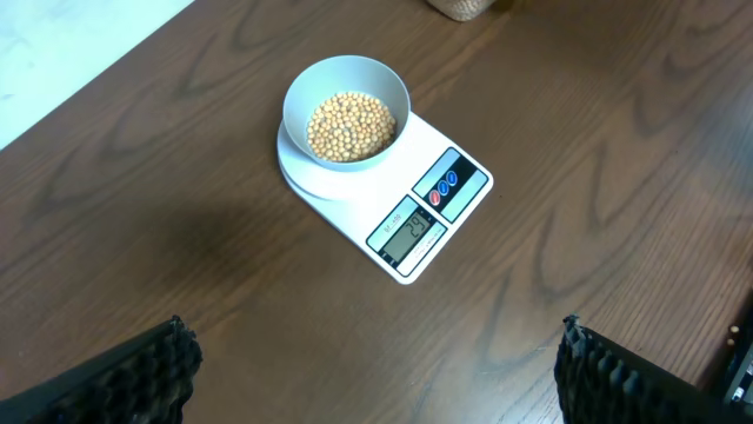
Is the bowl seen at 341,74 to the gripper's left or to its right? left
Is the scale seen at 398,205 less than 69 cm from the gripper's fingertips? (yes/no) yes
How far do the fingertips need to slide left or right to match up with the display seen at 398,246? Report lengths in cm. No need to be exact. 2 cm right
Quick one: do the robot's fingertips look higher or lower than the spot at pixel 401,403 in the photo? higher
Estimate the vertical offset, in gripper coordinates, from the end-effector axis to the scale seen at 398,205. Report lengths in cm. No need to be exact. 10 cm down
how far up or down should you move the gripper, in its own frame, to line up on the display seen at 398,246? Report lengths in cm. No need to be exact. 13 cm down
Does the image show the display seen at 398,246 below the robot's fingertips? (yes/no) no
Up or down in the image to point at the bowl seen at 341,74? up
